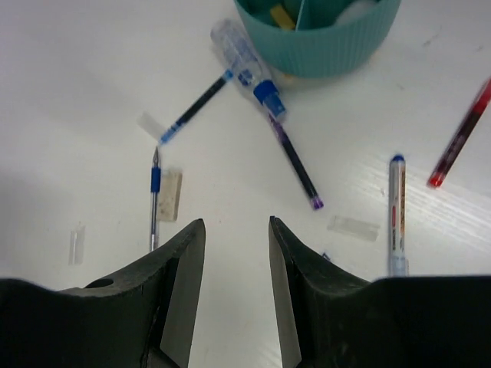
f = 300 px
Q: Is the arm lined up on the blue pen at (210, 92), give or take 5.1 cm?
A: No
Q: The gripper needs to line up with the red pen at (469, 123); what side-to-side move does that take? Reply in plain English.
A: Should be 20.4 cm right.
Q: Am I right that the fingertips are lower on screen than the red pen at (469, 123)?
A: Yes.
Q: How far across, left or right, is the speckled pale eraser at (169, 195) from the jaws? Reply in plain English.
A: Around 8.0 cm left.
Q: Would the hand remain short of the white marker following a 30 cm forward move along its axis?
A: No
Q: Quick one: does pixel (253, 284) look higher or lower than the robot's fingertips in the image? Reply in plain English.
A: In the image, pixel (253, 284) appears lower than the robot's fingertips.
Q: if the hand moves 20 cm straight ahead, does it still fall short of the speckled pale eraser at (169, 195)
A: No
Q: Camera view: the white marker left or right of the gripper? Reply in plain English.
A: Right, judging by the image.
